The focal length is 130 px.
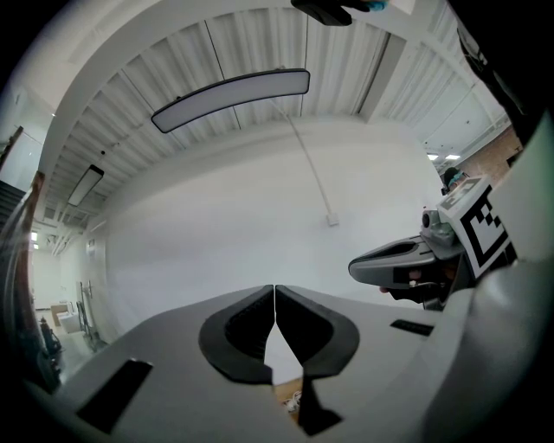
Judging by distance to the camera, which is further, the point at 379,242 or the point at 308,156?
the point at 308,156

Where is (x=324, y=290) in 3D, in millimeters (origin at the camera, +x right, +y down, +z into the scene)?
(353, 499, 856)

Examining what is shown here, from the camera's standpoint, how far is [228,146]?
3.923 ft

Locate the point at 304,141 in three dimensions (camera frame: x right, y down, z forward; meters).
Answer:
(0.282, -0.794, 1.154)

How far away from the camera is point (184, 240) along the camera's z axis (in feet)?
3.30

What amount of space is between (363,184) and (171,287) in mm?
1960

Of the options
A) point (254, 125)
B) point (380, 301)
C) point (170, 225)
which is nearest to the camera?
point (380, 301)

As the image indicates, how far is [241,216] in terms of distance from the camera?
40.10 inches

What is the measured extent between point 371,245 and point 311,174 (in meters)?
0.78

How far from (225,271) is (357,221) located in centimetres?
111.0

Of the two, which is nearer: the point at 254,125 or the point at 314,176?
the point at 314,176

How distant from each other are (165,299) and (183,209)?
0.87 meters

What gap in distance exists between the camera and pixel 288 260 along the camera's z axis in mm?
923

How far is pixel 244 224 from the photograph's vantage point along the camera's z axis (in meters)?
1.00

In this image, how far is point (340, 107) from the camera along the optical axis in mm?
1177

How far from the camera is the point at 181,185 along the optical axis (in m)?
1.13

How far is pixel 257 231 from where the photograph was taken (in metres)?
0.98
